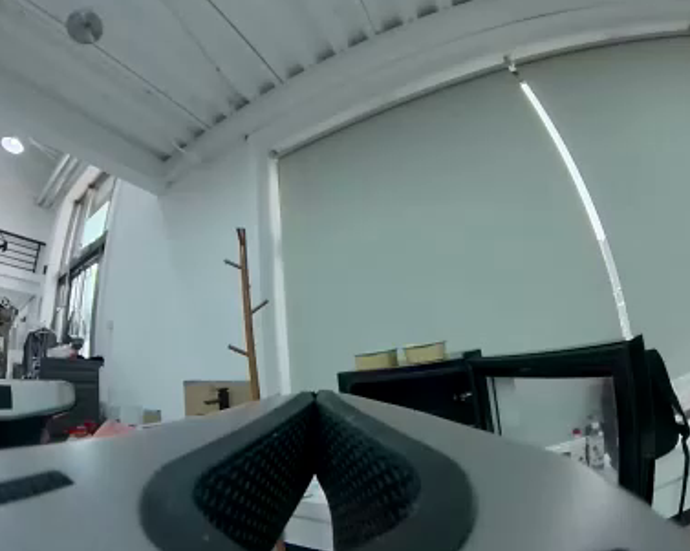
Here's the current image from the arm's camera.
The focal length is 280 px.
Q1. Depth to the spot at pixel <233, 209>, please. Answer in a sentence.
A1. From the lens, the spot at pixel <233, 209> is about 178 centimetres away.

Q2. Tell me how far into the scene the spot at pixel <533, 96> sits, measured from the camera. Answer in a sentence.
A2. The spot at pixel <533, 96> sits 130 centimetres from the camera.

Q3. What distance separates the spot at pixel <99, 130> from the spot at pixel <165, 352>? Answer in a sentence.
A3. Measured in 3D, the distance from the spot at pixel <99, 130> to the spot at pixel <165, 352> is 197 centimetres.

